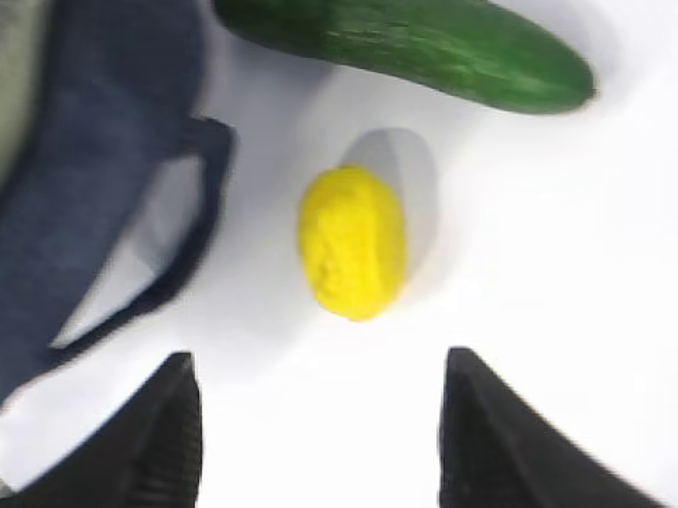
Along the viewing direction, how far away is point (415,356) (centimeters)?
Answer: 33.3 cm
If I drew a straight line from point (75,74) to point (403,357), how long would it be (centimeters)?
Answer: 19.6 cm
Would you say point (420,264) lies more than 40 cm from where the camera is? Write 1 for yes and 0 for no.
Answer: 0
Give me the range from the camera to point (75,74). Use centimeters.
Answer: 21.7 cm
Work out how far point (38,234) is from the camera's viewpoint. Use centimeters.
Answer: 22.8 cm
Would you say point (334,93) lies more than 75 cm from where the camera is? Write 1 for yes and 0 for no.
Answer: 0
